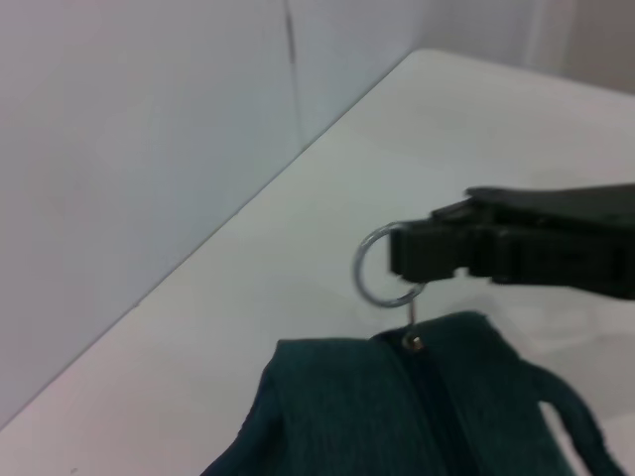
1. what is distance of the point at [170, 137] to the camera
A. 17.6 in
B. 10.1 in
A.
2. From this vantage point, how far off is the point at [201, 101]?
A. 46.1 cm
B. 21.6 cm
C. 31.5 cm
A.
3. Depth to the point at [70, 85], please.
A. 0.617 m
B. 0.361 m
B.
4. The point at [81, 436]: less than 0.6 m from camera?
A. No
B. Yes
B.
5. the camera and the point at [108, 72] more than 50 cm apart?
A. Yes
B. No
B.
